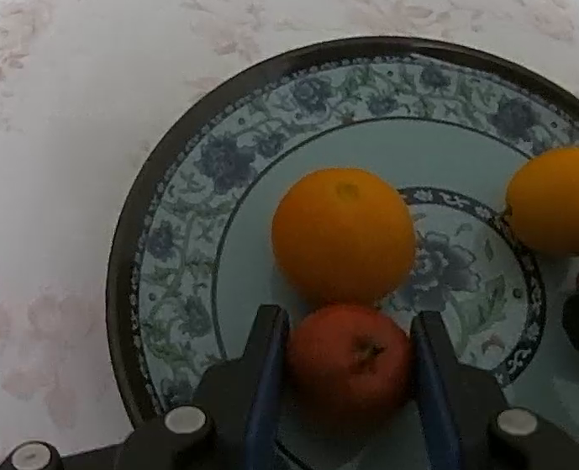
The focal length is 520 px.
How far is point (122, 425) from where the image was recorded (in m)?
0.12

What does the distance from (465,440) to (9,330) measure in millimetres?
123

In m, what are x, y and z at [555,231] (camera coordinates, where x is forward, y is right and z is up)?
(0.129, 0.073, 0.000)

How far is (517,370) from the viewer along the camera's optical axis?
0.421ft

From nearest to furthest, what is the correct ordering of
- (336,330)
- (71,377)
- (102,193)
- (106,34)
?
(336,330), (71,377), (102,193), (106,34)

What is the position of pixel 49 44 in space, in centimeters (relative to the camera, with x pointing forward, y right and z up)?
(19.7, -10.7, 8.0)

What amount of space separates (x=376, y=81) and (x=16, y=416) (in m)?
0.16

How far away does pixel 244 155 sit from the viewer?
15.6cm

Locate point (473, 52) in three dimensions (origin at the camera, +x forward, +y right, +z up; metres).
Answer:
(0.168, 0.065, 0.065)

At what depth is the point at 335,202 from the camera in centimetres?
11.8

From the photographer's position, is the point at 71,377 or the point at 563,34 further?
the point at 563,34

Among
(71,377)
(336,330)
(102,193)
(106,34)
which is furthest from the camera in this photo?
(106,34)

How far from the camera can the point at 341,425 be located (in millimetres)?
107

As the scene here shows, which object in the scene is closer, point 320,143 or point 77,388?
point 77,388

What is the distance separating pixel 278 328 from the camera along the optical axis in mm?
114

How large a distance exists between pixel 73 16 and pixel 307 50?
121mm

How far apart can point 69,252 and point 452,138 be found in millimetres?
129

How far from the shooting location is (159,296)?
5.06 inches

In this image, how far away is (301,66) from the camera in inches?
6.49

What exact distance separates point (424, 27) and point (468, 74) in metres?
0.05

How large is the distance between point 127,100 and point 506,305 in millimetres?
147

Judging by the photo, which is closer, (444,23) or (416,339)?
(416,339)

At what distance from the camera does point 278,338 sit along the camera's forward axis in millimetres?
111
